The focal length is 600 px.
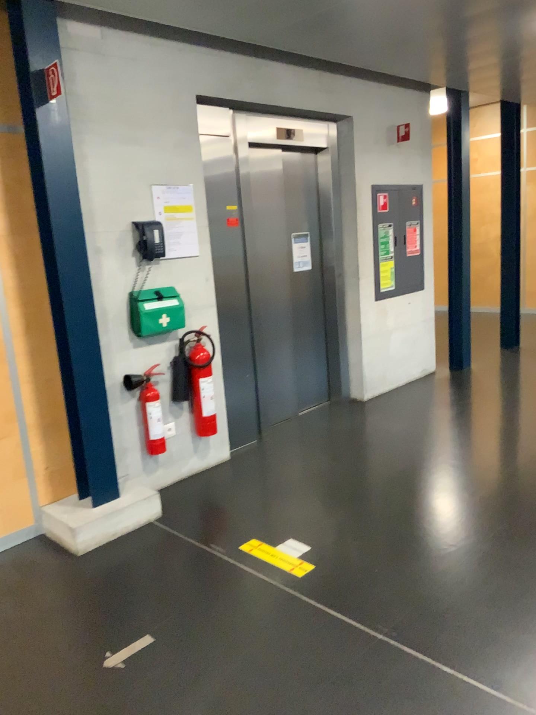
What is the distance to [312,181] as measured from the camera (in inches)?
190

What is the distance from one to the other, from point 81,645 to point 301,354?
3077 mm

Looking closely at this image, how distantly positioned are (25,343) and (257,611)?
1.73 m

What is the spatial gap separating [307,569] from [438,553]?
596 mm

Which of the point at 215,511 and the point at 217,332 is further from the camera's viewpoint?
the point at 217,332

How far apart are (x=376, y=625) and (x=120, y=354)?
194 centimetres

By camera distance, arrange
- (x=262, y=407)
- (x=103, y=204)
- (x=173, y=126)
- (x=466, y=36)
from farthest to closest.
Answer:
(x=262, y=407) > (x=466, y=36) > (x=173, y=126) > (x=103, y=204)

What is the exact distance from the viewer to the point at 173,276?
11.7 feet

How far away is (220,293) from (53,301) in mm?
1194

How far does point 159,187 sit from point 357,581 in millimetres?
2361

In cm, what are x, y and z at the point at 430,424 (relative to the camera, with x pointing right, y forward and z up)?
(118, 432, -54)

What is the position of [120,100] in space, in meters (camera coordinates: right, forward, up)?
(-0.79, 3.22, 1.34)

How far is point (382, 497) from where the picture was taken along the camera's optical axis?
3260mm

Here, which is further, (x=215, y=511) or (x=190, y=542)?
(x=215, y=511)

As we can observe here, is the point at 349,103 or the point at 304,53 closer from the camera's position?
the point at 304,53

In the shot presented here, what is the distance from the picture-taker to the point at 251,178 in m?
4.23

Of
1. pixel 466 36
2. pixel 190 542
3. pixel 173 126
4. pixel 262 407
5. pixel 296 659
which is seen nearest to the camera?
pixel 296 659

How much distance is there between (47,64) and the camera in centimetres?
272

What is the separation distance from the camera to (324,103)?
14.5 feet

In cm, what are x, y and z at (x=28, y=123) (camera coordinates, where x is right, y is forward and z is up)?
(-111, 278, 106)

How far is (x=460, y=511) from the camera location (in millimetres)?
3020

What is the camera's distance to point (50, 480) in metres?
3.18

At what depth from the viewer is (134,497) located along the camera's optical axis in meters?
3.29
